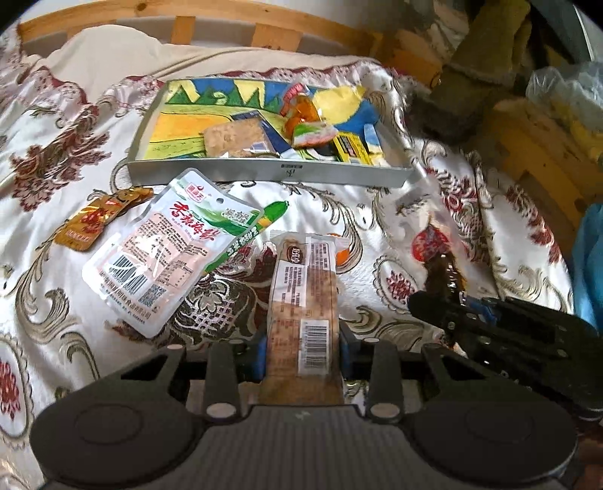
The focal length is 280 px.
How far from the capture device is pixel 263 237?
27.0 centimetres

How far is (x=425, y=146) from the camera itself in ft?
1.422

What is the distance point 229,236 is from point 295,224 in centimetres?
7.3

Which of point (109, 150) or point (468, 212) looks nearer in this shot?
point (109, 150)

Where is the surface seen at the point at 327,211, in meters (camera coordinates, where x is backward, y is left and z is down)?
(-0.307, -0.026, -0.056)

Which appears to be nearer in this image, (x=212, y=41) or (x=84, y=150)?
(x=84, y=150)

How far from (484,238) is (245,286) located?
13.50 inches

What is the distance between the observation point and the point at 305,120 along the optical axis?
359 millimetres

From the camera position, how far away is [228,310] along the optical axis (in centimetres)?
21.8

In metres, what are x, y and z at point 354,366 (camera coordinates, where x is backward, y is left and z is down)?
(-0.102, -0.020, 0.040)

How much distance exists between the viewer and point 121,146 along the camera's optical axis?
0.288 meters

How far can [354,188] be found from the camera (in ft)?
1.135

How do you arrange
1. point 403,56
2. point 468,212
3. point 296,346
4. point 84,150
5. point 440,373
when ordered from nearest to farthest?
point 440,373 → point 296,346 → point 84,150 → point 468,212 → point 403,56

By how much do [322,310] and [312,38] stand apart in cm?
71.0

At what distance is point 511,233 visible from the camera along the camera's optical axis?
12.54 inches

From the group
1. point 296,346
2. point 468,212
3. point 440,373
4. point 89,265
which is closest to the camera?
point 440,373

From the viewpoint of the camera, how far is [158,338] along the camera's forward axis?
0.184 metres

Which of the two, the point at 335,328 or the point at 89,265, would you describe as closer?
the point at 335,328

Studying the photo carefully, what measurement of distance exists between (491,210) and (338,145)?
249 millimetres

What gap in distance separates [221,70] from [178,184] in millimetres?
353

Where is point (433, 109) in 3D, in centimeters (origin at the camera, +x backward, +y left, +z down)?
(-38.1, -21.6, -25.5)

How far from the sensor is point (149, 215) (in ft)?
0.730

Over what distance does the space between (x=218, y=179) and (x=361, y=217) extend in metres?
0.172
